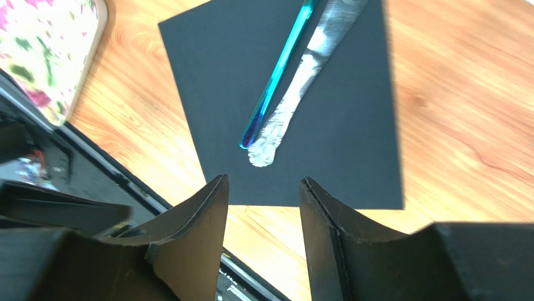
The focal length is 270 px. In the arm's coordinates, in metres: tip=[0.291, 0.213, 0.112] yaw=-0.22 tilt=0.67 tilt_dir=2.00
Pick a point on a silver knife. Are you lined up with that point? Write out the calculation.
Silver knife: at (301, 81)
Spot straight below the gripper: (313, 133)
Offset right in the picture ≈ -0.012 m
Offset up in the picture ≈ 0.043 m
Picture right, in the arm's axes = (cos(yaw), sin(yaw)) = (cos(-0.22), sin(-0.22)) = (0.976, -0.218)
Picture up, in the arm's axes = (-sin(yaw), cos(yaw)) = (0.218, 0.976)
Move = offset right × picture right + offset up × picture up = -0.012 × (0.976, -0.218) + 0.043 × (0.218, 0.976) = (-0.002, 0.045) m
New position = tip + move = (0.291, 0.213) + (-0.002, 0.045) = (0.289, 0.258) m
Distance to move = √((-0.002)² + 0.045²) = 0.045 m
Lined up (within 0.02 m)? 0.045 ≥ 0.02, so no
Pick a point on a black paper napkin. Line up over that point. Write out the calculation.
Black paper napkin: at (338, 138)
Spot straight below the gripper: (313, 133)
Offset right in the picture ≈ 0.021 m
Offset up in the picture ≈ -0.002 m
Picture right, in the arm's axes = (cos(yaw), sin(yaw)) = (cos(-0.22), sin(-0.22)) = (0.976, -0.218)
Picture up, in the arm's axes = (-sin(yaw), cos(yaw)) = (0.218, 0.976)
Move = offset right × picture right + offset up × picture up = 0.021 × (0.976, -0.218) + (-0.002) × (0.218, 0.976) = (0.020, -0.007) m
New position = tip + move = (0.291, 0.213) + (0.020, -0.007) = (0.311, 0.206) m
Distance to move = √(0.020² + (-0.007)²) = 0.021 m
Lined up already (within 0.02 m)? 0.021 ≥ 0.02, so no
